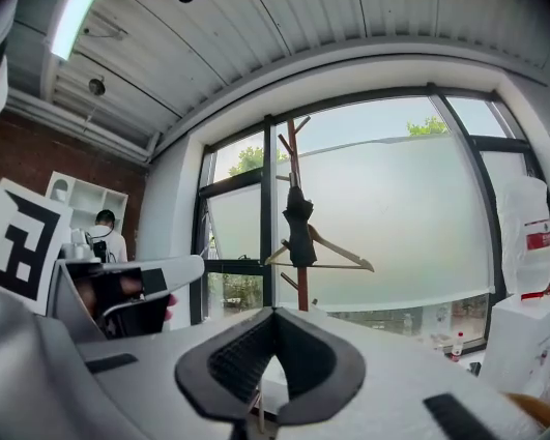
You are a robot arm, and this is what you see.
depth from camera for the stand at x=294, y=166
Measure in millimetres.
571 mm
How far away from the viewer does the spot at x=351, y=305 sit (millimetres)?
876 mm
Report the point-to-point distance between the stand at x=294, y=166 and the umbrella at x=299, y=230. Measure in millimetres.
264 mm
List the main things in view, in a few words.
Gripper, coat rack, hanger, umbrella, window, shelf, person, printed marker
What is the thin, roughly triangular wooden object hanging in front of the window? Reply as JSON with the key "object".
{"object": "clothes hanger"}
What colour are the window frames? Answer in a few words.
Black or dark grey
